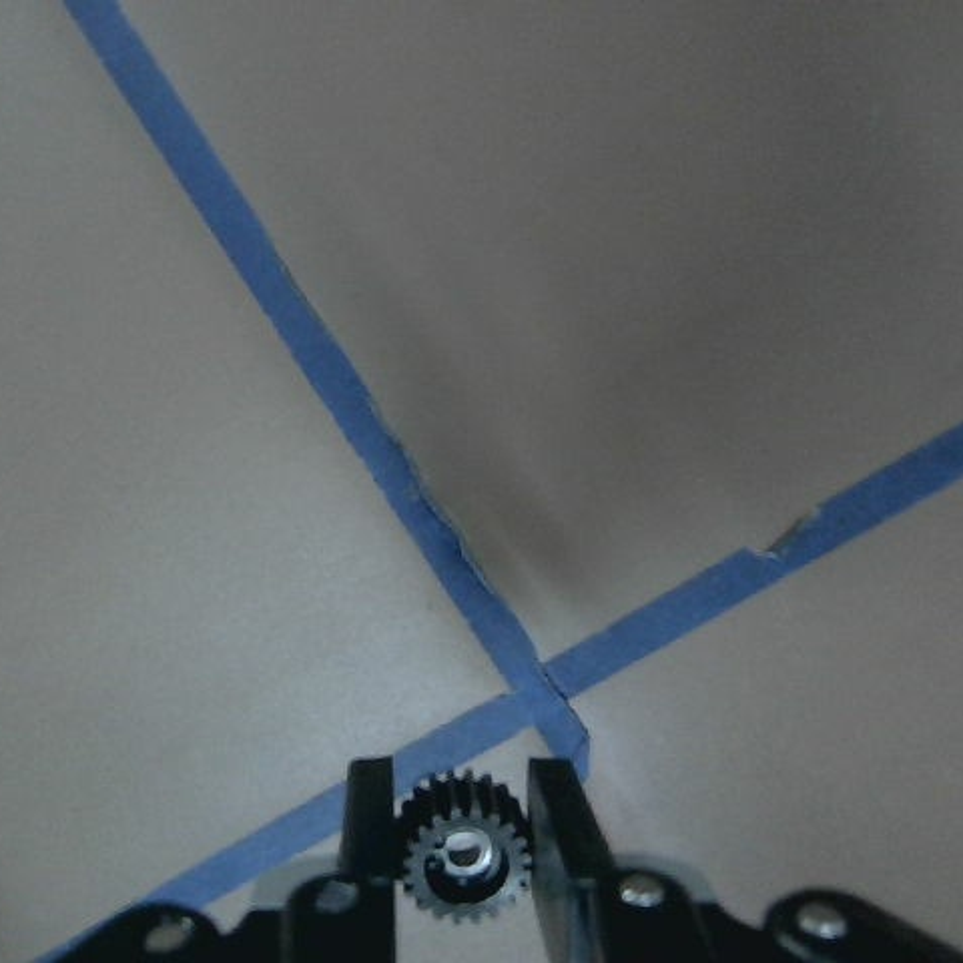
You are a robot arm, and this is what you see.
Depth to the small gear, please. Measure in inches. Leave out the unit. 5.9
